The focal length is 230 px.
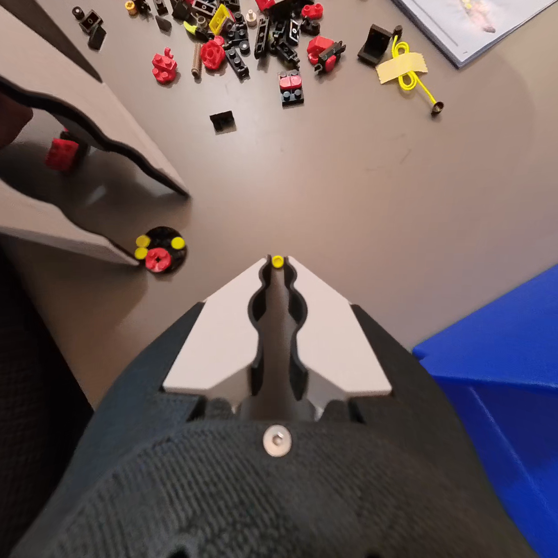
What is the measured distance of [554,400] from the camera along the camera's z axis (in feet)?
0.45

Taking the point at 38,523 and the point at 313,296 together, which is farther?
the point at 313,296

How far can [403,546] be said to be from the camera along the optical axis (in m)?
0.04

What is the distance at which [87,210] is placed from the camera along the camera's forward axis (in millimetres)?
167

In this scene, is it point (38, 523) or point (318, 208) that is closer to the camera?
point (38, 523)

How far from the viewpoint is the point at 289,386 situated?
14.7 centimetres

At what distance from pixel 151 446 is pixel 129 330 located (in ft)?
0.43

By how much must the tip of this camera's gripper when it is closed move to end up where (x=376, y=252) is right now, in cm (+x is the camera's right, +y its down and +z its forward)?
(6.4, -0.3, 0.3)

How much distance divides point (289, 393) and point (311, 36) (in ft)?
0.84

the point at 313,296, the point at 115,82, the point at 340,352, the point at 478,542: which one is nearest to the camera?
the point at 478,542

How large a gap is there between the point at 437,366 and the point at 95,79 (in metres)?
0.21

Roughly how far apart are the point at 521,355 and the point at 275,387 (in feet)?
0.38

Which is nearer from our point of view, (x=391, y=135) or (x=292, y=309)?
(x=292, y=309)

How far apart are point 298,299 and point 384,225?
9.5 cm

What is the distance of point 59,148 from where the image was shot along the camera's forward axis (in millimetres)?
162

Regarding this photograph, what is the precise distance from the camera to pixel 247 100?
172mm

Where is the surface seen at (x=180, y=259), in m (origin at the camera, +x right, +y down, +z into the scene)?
(-0.067, -0.013, 0.158)

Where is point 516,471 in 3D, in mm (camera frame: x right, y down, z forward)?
(92, 75, 91)

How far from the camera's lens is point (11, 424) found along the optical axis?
0.13 m

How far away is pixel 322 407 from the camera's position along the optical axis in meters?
0.07

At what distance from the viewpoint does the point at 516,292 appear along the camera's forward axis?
14.0cm

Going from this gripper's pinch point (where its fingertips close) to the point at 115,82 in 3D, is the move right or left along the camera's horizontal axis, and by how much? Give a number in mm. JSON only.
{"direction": "left", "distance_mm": 125}

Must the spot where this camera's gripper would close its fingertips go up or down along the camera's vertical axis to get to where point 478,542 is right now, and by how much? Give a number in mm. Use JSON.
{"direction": "down", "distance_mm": 57}

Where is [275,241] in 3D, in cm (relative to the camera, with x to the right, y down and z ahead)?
(-0.3, -2.5, 15.9)

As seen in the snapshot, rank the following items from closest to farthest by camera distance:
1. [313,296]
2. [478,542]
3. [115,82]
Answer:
[478,542] < [313,296] < [115,82]

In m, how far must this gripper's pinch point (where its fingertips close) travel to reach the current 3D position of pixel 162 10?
0.21

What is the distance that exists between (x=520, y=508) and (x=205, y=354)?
0.432 feet
